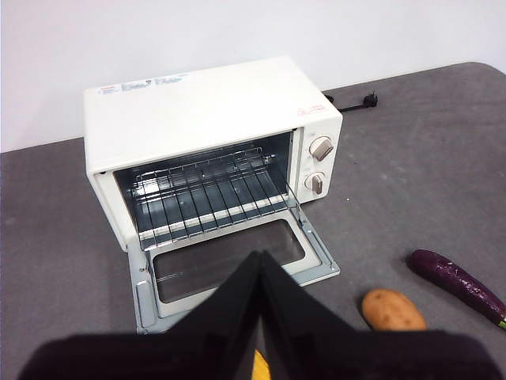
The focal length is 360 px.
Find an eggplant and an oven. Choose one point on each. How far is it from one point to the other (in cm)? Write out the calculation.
Eggplant: at (458, 277), depth: about 52.8 cm
Oven: at (205, 95), depth: about 56.2 cm
Difference in the image plane: about 46.6 cm
Depth difference = 56.2 - 52.8 = 3.4 cm
Total distance = sqrt(difference in the image plane^2 + depth difference^2) = sqrt(46.6^2 + 3.4^2) = 46.7 cm
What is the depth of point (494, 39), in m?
1.036
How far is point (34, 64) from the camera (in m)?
0.683
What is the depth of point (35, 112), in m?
0.746
